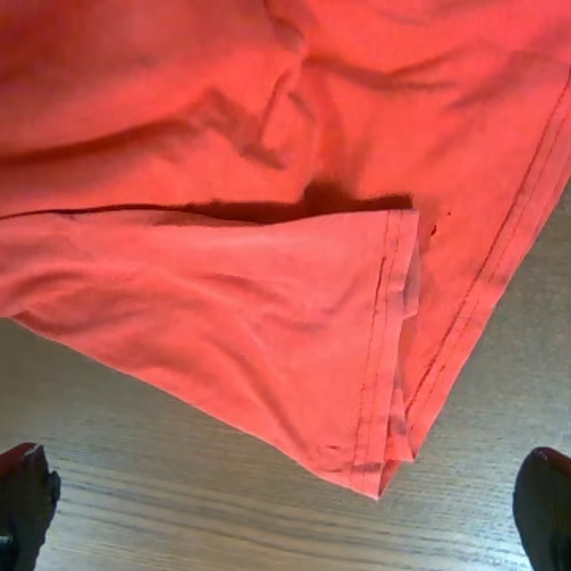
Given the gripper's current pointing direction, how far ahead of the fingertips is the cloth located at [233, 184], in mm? About 188 mm
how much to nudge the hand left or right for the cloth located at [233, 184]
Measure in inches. 1.1 in to the left
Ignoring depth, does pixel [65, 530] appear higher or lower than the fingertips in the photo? Lower
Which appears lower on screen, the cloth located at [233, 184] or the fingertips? The fingertips
